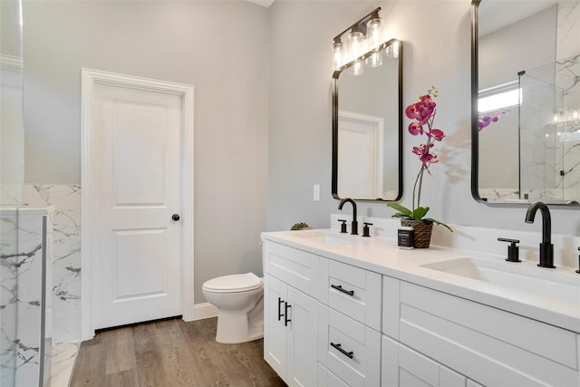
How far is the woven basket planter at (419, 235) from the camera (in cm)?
140.6
